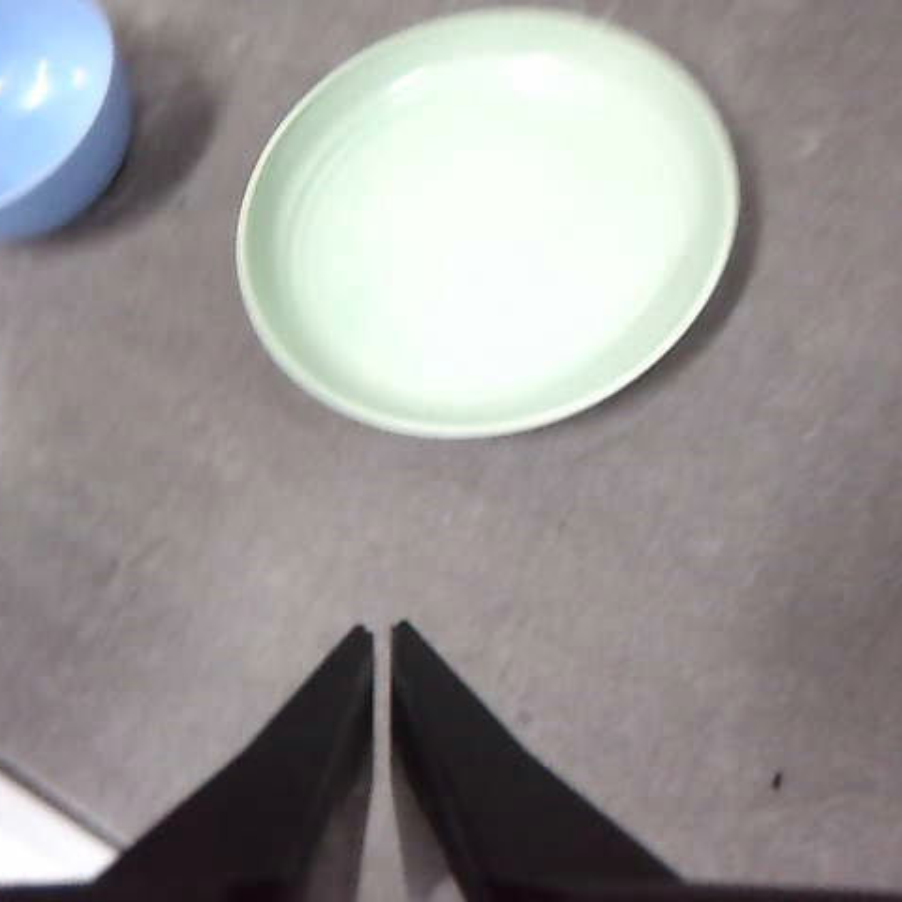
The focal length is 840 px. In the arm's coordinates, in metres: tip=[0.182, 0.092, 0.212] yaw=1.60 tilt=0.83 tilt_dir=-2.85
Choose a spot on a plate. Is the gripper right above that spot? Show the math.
Plate: pixel (489, 215)
Spot straight below the gripper: (529, 754)
Gap right in the image ≈ -0.001 m
Gap up in the image ≈ 0.219 m
Image right, in the arm's axes = (cos(yaw), sin(yaw)) = (cos(1.60), sin(1.60)) = (-0.029, 1.000)
Image up, in the arm's axes = (-sin(yaw), cos(yaw)) = (-1.000, -0.029)
Move = gap right × image right + gap up × image up = -0.001 × (-0.029, 1.000) + 0.219 × (-1.000, -0.029) = (-0.219, -0.007) m
Target = tip + move = (0.182, 0.092) + (-0.219, -0.007) = (-0.037, 0.085) m
Length of the move = √((-0.219)² + (-0.007)²) = 0.219 m
Lined up (within 0.02 m)? 0.219 ≥ 0.02, so no
